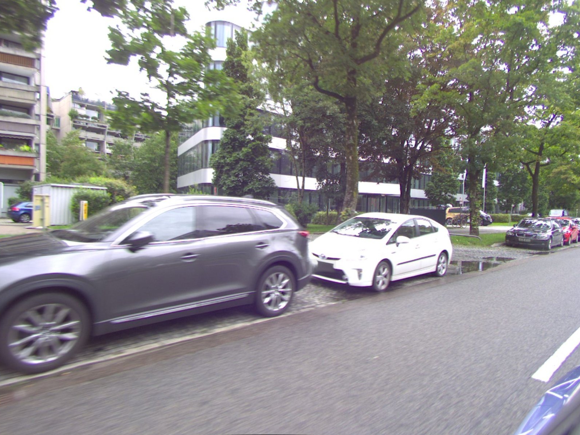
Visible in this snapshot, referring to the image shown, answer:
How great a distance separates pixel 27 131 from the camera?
2973 centimetres

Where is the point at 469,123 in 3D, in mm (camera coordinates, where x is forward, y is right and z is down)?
(18487, 8964, -4534)

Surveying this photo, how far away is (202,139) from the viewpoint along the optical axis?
29561mm

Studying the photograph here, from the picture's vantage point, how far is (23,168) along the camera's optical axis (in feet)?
99.3

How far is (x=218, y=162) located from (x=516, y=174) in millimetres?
57837

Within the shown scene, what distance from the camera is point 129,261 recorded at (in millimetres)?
3823

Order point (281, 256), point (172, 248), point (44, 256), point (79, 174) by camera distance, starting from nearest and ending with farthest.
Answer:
point (44, 256), point (172, 248), point (281, 256), point (79, 174)

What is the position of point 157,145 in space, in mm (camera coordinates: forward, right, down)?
(44210, -16619, -8718)

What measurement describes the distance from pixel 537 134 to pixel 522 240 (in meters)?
13.0

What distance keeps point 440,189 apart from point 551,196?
43.8m

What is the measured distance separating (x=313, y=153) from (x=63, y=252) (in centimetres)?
2144

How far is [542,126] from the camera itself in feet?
76.8

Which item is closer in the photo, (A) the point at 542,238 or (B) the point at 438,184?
(A) the point at 542,238

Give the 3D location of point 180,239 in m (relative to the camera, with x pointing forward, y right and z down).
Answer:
(4.31, -1.33, 0.25)

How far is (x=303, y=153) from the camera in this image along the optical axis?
1973 cm

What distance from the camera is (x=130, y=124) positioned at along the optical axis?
767 cm

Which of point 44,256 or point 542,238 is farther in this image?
point 542,238

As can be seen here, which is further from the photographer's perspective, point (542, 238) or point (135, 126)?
point (542, 238)

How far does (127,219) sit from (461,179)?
4890 cm

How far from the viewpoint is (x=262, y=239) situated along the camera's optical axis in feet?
16.5

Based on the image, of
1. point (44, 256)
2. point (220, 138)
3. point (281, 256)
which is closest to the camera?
point (44, 256)

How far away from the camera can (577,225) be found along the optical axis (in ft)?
68.3

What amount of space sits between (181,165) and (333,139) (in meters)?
31.4
